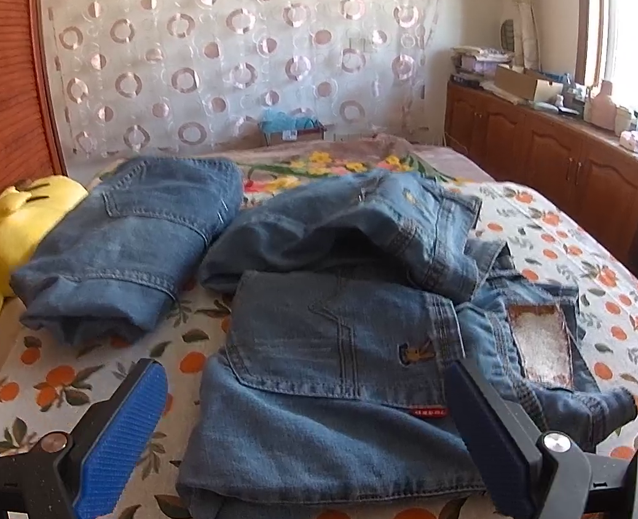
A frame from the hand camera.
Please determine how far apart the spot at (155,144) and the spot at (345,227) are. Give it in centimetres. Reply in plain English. Straight-line distance, the spot at (155,144) to the spot at (345,227): 203.8 centimeters.
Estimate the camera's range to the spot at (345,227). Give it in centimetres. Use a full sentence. The spot at (345,227) is at a depth of 27.9 centimeters.
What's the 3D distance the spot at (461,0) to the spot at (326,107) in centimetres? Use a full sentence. The 3D distance between the spot at (461,0) and the spot at (326,107) comes to 108.7 centimeters.
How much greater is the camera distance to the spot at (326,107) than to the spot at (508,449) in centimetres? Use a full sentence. Relative to the camera, the spot at (326,107) is deeper than the spot at (508,449) by 197.0 centimeters.
